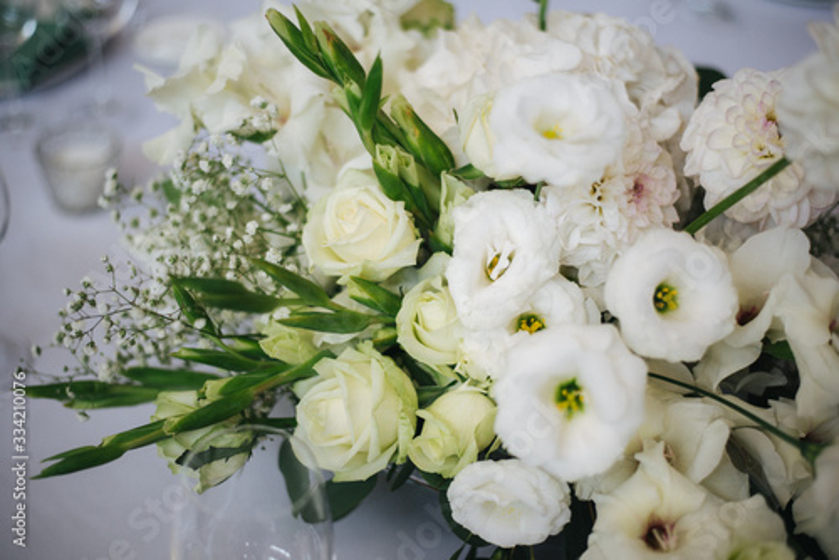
Camera-to-white rose bud at (356, 414) range (inches)?
Answer:
16.3
Hey, how wide's the white rose bud at (356, 414) (inches)?
Answer:
2.3
Determine the physical width of the tea light candle. Report lengths in inches.
Answer:
2.3
